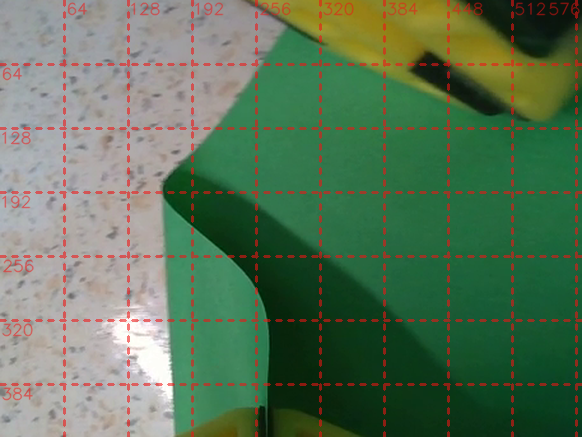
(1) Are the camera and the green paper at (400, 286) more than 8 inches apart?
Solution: No
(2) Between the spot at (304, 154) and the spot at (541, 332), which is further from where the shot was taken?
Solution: The spot at (304, 154)
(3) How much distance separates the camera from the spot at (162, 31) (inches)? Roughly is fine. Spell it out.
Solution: Five inches
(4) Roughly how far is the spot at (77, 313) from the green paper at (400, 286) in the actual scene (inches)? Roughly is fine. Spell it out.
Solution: Three inches
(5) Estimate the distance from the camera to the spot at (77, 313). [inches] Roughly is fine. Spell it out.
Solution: Five inches
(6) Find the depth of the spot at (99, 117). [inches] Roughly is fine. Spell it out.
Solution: Five inches
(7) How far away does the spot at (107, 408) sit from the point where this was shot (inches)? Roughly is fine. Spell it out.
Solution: Five inches
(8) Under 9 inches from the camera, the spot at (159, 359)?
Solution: Yes
